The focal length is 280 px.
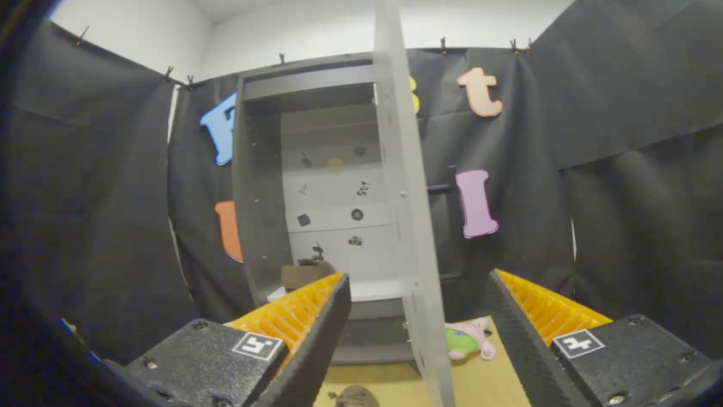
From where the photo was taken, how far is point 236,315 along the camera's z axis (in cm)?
101.3

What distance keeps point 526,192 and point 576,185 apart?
0.217 m

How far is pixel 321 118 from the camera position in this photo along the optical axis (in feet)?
2.863

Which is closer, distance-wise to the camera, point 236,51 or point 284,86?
point 284,86

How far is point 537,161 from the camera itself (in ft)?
3.150

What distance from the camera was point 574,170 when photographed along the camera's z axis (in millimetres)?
856

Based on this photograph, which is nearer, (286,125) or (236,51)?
(286,125)

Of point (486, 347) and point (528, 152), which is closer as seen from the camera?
point (486, 347)

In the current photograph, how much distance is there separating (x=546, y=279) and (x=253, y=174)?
113.9cm

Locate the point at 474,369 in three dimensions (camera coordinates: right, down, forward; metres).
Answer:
(0.260, 0.514, 0.570)

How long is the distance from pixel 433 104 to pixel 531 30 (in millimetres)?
897

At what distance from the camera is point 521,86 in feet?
3.253

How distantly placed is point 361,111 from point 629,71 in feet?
2.935

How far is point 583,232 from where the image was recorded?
85.1cm

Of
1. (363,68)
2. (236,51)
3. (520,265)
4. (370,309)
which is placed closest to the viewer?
(363,68)

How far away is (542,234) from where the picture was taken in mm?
946

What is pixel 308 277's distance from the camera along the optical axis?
65.7 cm

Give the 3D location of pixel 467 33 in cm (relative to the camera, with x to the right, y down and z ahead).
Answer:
(50.4, -99.0, 110.4)

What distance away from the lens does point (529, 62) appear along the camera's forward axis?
956mm

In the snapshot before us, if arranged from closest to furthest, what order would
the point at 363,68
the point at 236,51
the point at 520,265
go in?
the point at 363,68
the point at 520,265
the point at 236,51

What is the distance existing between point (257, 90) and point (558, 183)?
1.144 m

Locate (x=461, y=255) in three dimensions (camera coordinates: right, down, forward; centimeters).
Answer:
(36.5, 23.3, 99.2)

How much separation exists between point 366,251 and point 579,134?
35.70 inches
